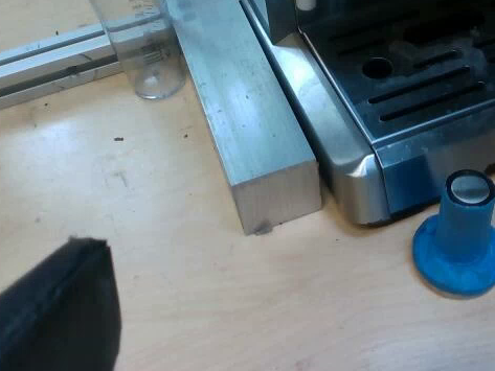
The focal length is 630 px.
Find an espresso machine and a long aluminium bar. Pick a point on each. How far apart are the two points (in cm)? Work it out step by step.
Espresso machine: pixel (443, 5), depth ~ 42.7 cm
Long aluminium bar: pixel (224, 68), depth ~ 41.5 cm
Difference across the image ~ 15.2 cm
Depth difference = 42.7 - 41.5 = 1.2 cm
Distance = sqrt(difference across the image**2 + depth difference**2) = sqrt(15.2**2 + 1.2**2) = 15.2 cm
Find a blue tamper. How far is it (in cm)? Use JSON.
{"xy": [462, 236], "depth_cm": 32.3}
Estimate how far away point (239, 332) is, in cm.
34.7
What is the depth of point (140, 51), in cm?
44.5
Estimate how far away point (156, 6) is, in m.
0.429
